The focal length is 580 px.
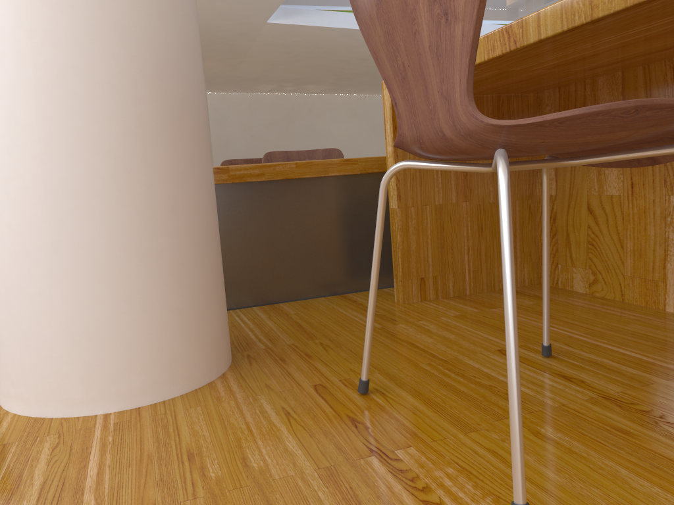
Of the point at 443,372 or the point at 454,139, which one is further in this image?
the point at 443,372

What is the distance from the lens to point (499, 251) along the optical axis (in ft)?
5.49

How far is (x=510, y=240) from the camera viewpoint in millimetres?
579

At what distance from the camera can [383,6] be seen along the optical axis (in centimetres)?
74

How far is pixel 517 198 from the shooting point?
1.68 metres

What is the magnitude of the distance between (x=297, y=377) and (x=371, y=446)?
31 cm

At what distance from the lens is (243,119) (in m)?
12.4

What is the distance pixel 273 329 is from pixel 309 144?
11.8 m

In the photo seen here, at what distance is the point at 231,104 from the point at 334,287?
36.8 ft

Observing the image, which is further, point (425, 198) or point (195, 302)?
point (425, 198)

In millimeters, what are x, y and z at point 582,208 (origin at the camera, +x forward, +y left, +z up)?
(1534, -644, 115)

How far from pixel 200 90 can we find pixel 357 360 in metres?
0.59

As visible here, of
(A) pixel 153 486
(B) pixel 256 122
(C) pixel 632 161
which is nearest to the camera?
(A) pixel 153 486

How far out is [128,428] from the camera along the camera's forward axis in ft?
2.90

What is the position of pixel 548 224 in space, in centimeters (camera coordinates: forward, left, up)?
(98, -36, 5)

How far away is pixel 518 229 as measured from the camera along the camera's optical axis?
5.54 feet

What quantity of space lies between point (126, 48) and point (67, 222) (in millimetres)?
289

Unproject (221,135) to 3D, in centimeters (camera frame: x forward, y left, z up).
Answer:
(1228, 243, 247)

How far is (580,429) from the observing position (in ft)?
2.52

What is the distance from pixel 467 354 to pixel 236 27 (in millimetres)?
7791

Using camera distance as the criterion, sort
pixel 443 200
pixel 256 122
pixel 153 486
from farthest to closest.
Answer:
pixel 256 122 → pixel 443 200 → pixel 153 486

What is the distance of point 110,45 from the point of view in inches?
35.7

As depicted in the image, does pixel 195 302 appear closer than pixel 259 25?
Yes
